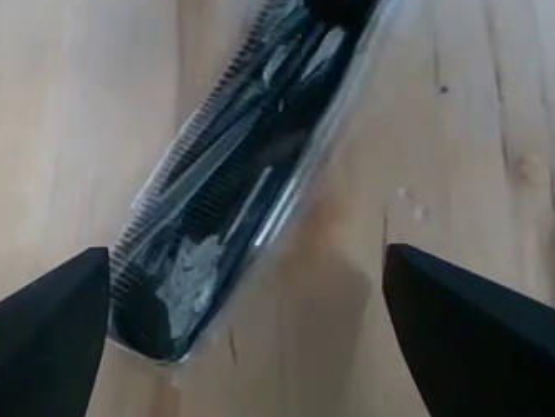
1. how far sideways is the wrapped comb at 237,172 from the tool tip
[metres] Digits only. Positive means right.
-0.003
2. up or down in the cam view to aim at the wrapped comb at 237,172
up
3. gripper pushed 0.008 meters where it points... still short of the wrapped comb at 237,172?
yes
